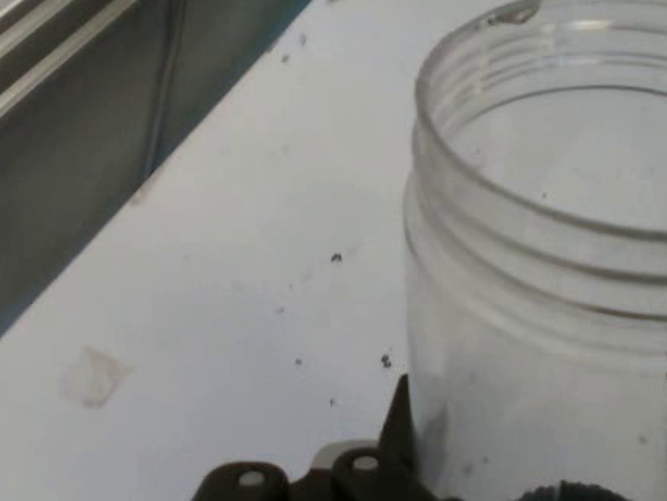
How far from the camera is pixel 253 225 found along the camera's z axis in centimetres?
36.2

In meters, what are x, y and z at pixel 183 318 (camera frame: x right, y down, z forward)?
(-0.053, 0.024, 0.334)

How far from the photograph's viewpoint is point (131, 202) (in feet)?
1.21

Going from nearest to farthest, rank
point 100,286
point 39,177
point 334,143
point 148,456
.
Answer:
point 148,456 → point 100,286 → point 334,143 → point 39,177

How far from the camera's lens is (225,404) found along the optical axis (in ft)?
1.02

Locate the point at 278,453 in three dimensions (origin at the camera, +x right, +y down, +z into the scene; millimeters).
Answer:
(-17, 65, 300)

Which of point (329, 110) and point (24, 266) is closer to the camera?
point (329, 110)

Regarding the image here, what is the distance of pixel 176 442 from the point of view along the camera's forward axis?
0.30 m

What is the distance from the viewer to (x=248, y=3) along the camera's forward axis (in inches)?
32.96

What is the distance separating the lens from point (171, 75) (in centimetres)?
76.5

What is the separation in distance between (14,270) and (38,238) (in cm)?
2.8

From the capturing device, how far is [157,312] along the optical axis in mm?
336

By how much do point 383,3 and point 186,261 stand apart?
17.8 centimetres

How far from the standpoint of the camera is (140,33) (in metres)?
0.69

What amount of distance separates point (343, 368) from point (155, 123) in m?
0.50

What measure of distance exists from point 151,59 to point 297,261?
42.6 centimetres

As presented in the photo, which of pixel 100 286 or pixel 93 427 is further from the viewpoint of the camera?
pixel 100 286
